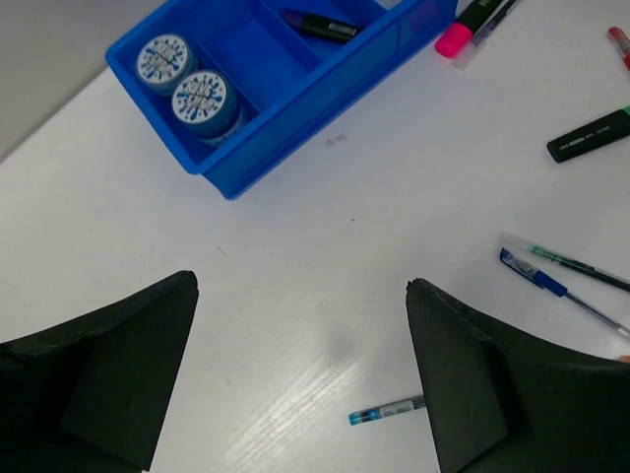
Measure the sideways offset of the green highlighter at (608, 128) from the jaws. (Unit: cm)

It comes to 28.6 cm to the right.

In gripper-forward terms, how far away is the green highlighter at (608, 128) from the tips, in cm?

23.6 cm in the pointing direction.

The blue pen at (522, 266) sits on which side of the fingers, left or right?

I'd say right.

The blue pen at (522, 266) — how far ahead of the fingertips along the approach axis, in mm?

129 mm.

